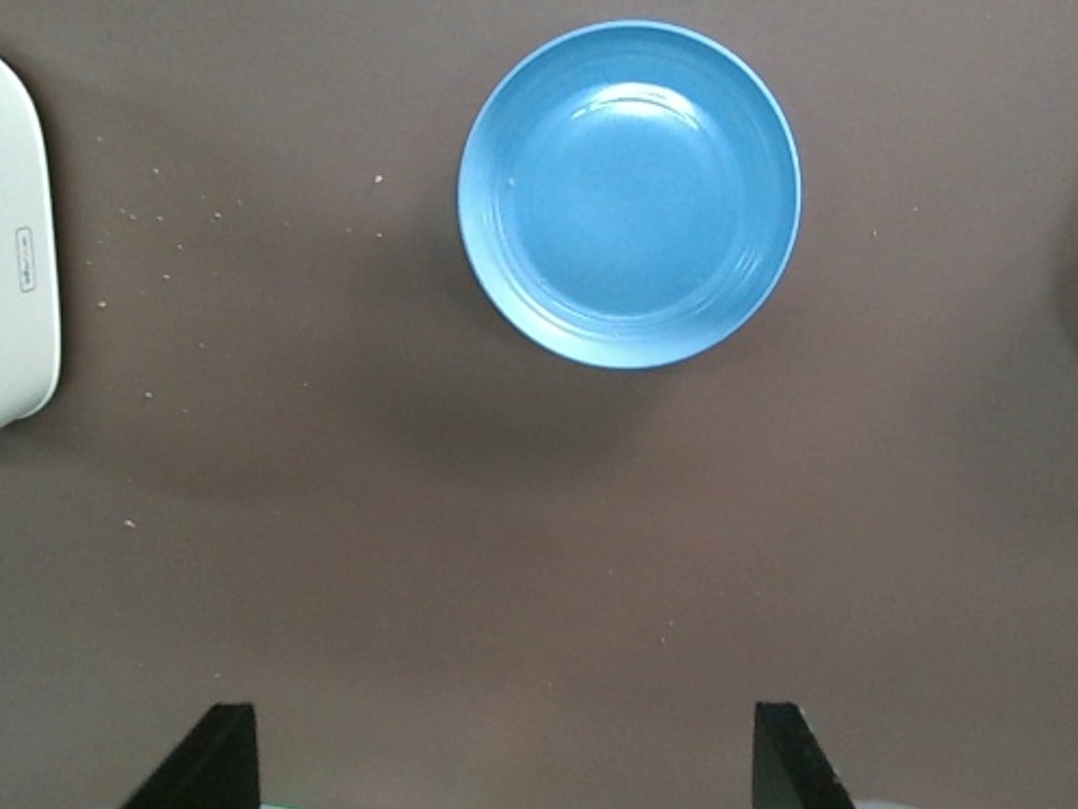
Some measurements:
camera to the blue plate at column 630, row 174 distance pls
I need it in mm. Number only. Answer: 499
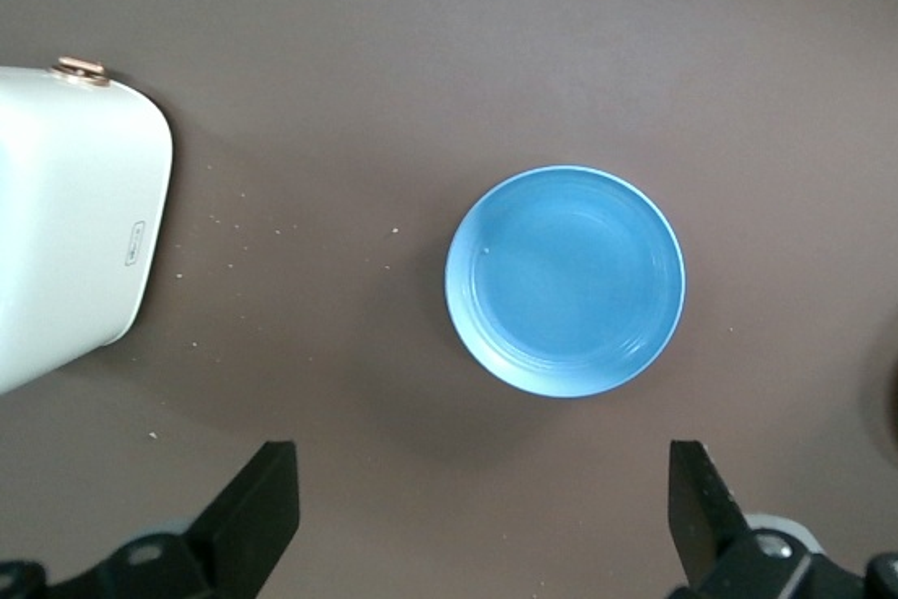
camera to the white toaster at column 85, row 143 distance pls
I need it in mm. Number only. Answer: 424
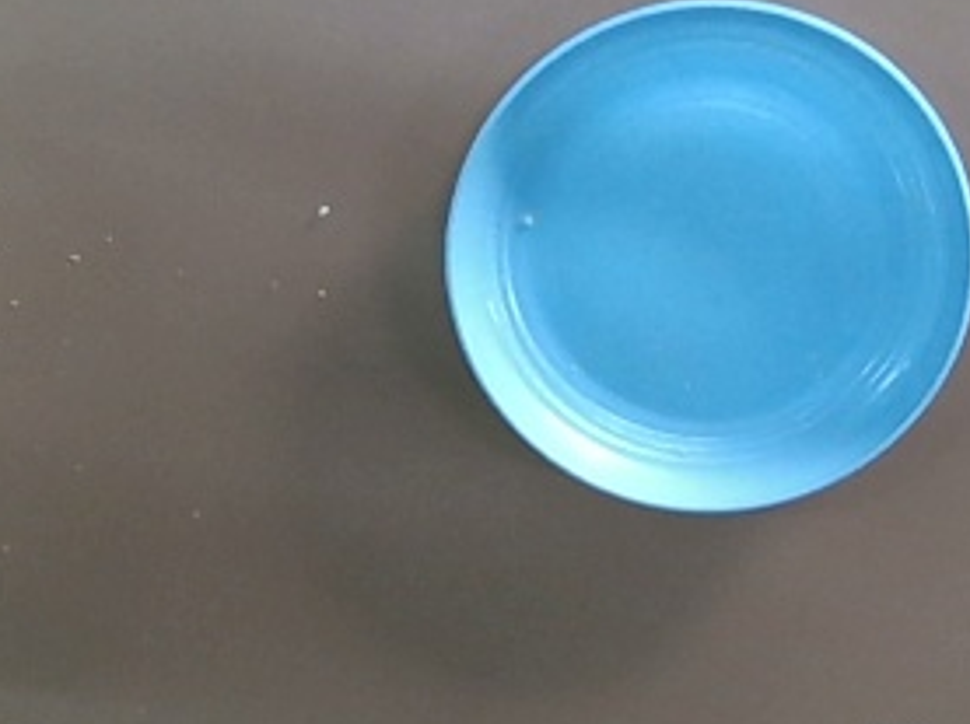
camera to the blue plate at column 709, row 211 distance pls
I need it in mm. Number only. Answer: 523
